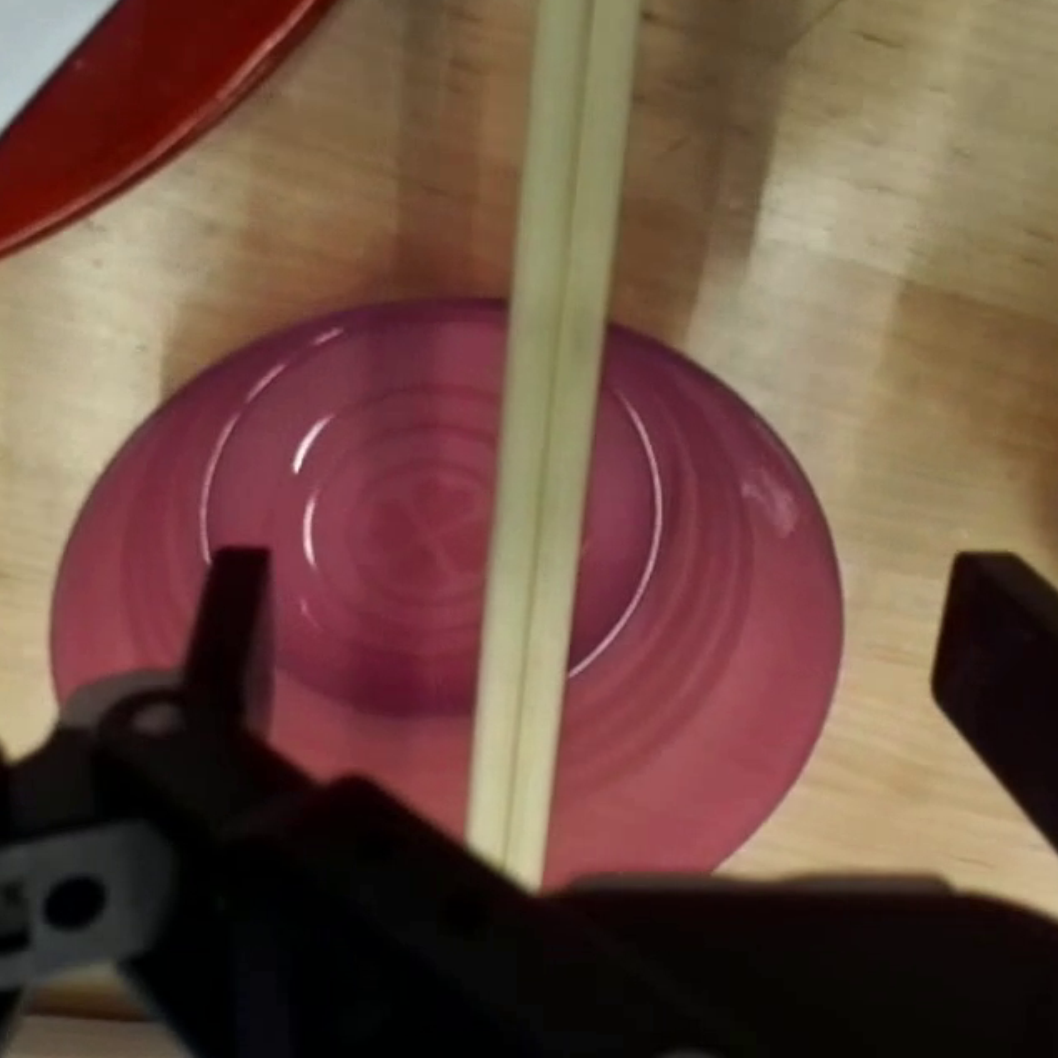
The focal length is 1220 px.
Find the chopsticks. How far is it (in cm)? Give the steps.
Location: (562, 307)
Endpoints: (505, 365), (598, 373)
Apparent size = sqrt((598 - 505)**2 + (373 - 365)**2) = 93 px
True size ~ 1.2 cm
Depth = focal length * true size / apparent size = 1220 * 1.2 / 93 = 15.7 cm
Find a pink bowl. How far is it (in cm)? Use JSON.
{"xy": [717, 690], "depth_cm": 20.9}
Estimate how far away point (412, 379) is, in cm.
21.1
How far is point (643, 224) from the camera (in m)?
0.203
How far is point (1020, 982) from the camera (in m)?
0.085
